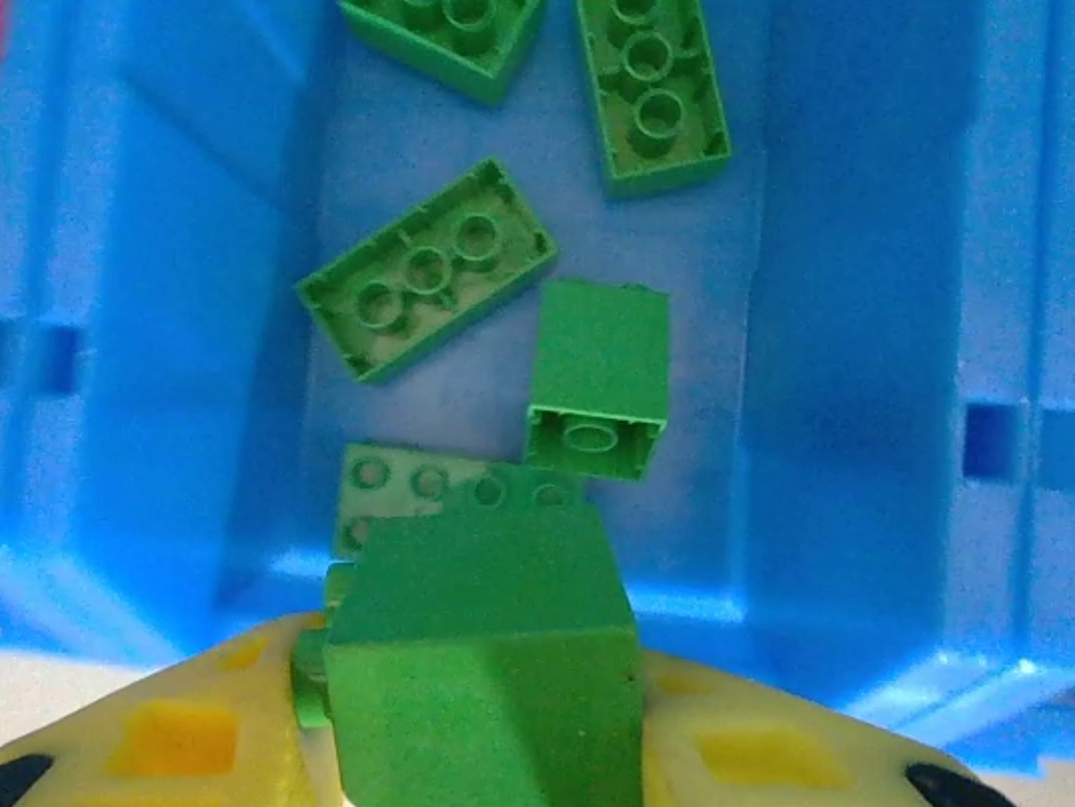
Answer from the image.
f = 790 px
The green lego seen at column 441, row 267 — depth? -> It's 220mm away.
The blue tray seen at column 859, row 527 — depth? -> It's 150mm away.
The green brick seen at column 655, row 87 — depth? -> It's 210mm away.
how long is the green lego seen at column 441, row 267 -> Maybe 65mm.
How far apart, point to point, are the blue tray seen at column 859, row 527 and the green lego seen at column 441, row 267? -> roughly 125mm
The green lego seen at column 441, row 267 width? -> Close to 33mm.
